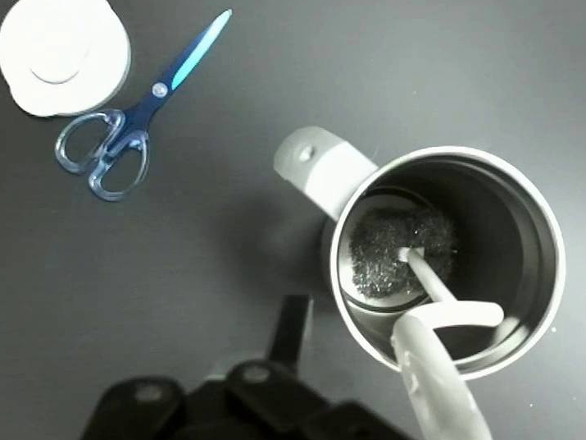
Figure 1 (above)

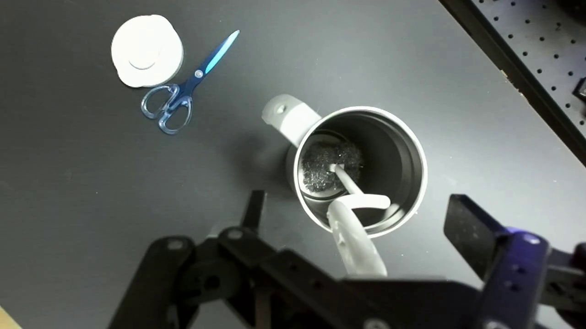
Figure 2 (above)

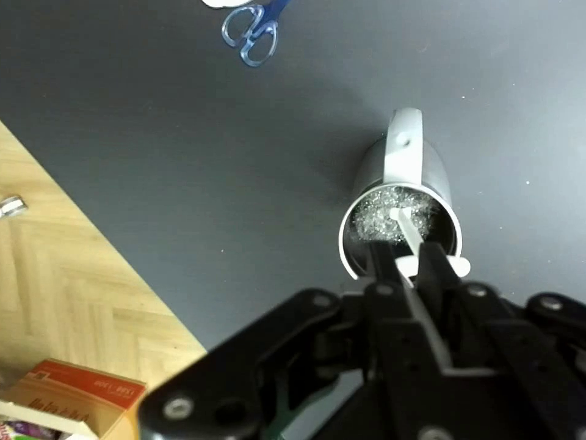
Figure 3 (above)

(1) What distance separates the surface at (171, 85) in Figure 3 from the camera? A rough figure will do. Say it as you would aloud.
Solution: Fifty-five centimetres.
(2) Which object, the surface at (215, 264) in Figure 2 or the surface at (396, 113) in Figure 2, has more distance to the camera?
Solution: The surface at (396, 113) in Figure 2.
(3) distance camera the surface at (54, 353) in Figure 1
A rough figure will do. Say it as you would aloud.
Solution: Forty-five centimetres.
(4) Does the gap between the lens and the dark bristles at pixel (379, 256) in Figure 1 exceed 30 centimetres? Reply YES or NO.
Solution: YES.
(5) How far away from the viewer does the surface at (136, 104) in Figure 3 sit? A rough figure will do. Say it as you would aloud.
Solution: Fifty-seven centimetres.
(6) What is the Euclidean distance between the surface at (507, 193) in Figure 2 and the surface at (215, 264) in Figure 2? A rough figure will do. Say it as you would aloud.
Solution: Forty-six centimetres.
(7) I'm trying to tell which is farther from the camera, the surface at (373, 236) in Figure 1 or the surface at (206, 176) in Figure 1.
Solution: The surface at (206, 176) in Figure 1.
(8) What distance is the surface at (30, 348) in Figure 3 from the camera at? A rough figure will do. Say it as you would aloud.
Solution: One hundred eighty-one centimetres.
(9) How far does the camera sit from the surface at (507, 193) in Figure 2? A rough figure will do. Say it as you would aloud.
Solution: Forty-five centimetres.
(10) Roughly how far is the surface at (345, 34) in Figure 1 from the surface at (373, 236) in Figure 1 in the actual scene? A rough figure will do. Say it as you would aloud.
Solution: Sixteen centimetres.
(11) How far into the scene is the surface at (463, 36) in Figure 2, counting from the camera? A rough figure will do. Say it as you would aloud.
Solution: Forty-five centimetres.
